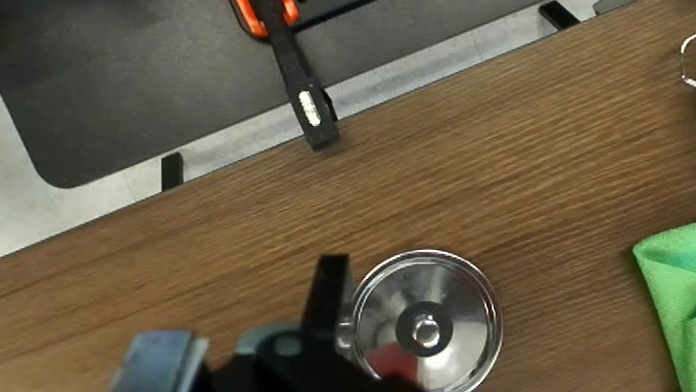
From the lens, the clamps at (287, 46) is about 34.6cm away.
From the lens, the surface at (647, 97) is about 37.7cm away.
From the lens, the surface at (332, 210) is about 39.9cm away.
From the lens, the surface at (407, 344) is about 39.0cm away.
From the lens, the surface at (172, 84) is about 39.4cm away.
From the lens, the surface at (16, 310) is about 41.9cm away.
